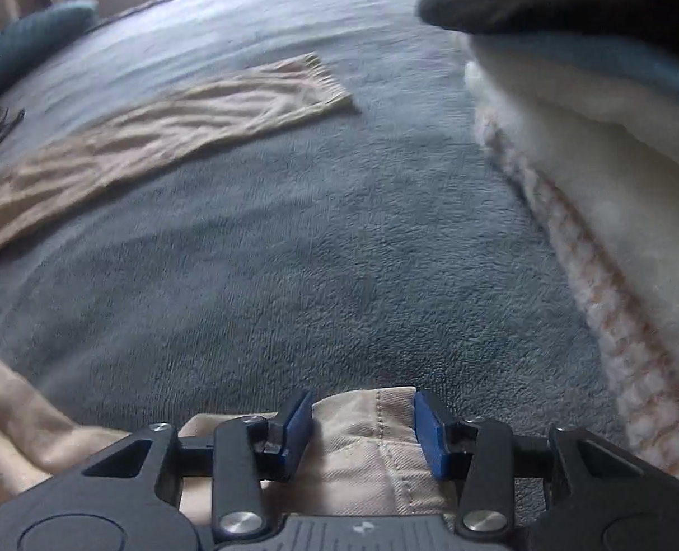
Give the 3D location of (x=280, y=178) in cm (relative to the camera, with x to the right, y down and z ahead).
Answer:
(-3.8, -6.2, 26.1)

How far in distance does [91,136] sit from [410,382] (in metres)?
0.414

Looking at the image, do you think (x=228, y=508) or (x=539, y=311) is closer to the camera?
(x=228, y=508)

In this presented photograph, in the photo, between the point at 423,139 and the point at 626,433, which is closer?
the point at 626,433

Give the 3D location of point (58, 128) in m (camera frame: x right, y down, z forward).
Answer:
(-0.361, -0.193, 0.422)

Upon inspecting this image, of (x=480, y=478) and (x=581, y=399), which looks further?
(x=581, y=399)

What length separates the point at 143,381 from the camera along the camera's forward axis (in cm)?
17.1

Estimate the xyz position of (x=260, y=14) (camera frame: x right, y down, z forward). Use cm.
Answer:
(-14.6, -46.4, 62.7)

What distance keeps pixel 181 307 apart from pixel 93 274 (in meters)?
0.078

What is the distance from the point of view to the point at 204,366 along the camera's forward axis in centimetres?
17.3

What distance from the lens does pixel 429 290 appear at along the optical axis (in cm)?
18.7

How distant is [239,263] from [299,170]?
0.084 meters

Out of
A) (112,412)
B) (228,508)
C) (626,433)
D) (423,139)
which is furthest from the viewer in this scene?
(423,139)

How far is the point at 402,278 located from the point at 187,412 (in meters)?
0.113

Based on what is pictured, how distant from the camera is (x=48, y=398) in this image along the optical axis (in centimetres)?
16.9

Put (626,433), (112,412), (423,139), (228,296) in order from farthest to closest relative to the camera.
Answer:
(423,139) → (228,296) → (112,412) → (626,433)

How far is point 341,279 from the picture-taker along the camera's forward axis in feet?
0.647

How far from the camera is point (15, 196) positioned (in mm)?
304

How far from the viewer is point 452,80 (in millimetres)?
350

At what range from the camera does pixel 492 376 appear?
0.155 metres

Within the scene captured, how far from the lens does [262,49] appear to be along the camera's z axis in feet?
1.534

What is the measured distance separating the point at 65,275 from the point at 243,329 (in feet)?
0.469

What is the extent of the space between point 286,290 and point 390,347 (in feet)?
0.190
